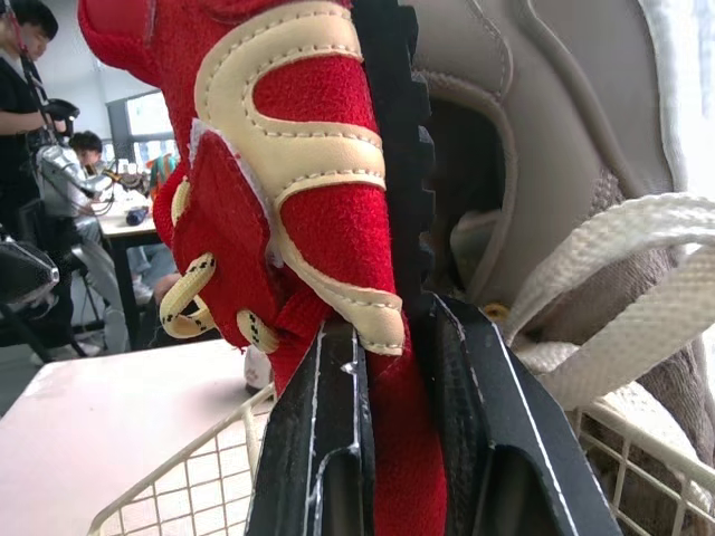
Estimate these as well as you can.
> Locate the red shoe and estimate the distance from the camera (centimeters).
296,168, 7.3 centimetres
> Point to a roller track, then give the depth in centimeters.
I can't spot any roller track.
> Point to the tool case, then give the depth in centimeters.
I can't find the tool case in this picture.
